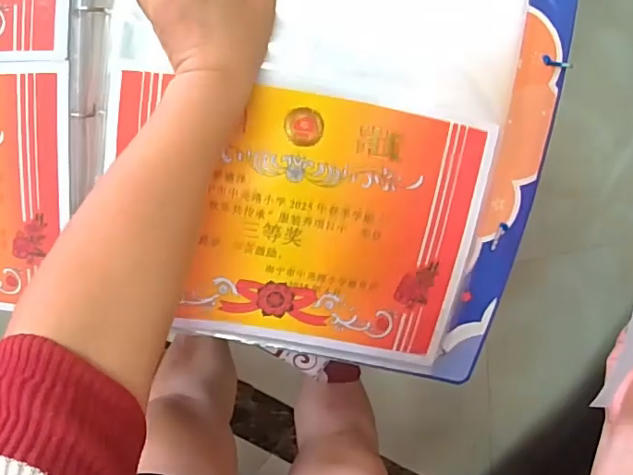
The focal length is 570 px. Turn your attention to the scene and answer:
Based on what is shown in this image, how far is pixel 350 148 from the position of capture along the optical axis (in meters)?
0.42

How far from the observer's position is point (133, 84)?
15.86 inches

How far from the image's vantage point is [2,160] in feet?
1.25

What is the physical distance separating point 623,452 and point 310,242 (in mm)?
289

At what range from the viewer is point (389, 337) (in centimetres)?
47.3

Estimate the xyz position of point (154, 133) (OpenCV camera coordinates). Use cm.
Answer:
(-9.1, -6.1, 31.7)

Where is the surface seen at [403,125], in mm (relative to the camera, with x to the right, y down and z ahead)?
(66, -84, 416)

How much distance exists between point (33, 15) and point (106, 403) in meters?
0.28

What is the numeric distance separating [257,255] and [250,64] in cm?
15.8

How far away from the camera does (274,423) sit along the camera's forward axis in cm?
116.3

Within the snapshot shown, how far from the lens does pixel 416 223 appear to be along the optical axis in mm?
444

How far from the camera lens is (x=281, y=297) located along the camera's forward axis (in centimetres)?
46.6

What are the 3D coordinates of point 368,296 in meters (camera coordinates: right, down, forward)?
(0.043, 0.048, 0.466)

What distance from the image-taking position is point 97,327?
26.2 cm

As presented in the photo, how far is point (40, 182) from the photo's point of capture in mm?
392
